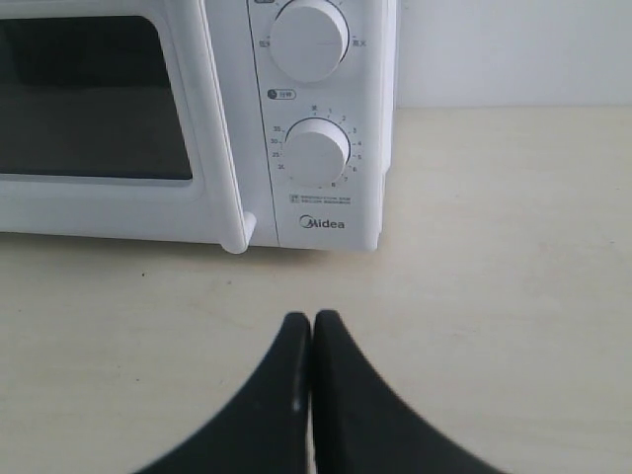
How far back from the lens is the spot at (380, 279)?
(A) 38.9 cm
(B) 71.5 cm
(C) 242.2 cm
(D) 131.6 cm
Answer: A
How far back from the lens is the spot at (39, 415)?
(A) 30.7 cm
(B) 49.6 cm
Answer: A
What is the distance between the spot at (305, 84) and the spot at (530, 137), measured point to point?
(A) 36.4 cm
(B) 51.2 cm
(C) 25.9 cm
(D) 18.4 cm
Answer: A
